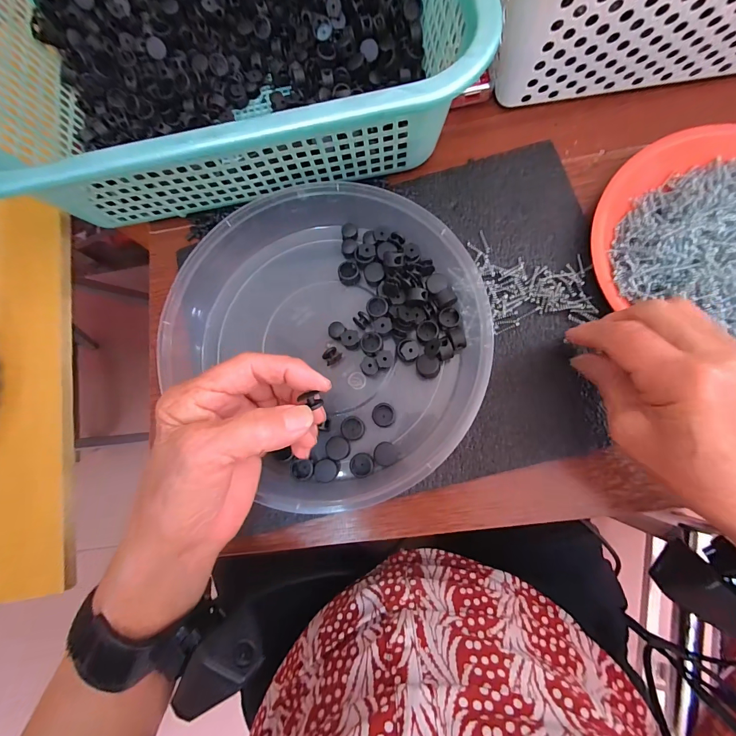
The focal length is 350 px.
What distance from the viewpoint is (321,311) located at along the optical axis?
11.37 inches

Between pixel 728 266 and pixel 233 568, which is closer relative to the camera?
pixel 728 266

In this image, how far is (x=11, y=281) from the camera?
1.114 ft

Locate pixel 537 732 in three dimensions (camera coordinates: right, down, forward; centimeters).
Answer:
(9.3, 19.9, 19.3)

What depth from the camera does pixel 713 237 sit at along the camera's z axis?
0.244m

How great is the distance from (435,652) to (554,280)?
28.8 cm

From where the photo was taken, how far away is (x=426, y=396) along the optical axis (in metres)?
0.272

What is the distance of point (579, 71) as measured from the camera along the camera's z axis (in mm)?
280

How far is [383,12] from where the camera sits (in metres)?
0.299

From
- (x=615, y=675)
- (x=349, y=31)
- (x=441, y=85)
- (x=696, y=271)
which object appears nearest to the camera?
(x=441, y=85)

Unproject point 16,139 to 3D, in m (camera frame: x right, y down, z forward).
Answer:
(-0.284, -0.185, 0.285)

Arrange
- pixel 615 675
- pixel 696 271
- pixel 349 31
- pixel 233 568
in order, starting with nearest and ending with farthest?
1. pixel 696 271
2. pixel 615 675
3. pixel 349 31
4. pixel 233 568

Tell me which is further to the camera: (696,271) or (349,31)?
(349,31)

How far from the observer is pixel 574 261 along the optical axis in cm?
27.4

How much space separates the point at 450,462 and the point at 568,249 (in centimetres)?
19.0

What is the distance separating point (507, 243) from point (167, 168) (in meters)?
0.262

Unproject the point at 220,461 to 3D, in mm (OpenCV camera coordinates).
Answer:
(-70, 44, 167)

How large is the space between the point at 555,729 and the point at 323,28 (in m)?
0.523

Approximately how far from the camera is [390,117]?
237mm

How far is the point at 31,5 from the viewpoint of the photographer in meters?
0.315

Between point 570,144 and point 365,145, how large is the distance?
0.186 metres

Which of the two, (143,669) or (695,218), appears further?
(695,218)

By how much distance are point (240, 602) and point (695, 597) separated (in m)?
0.408
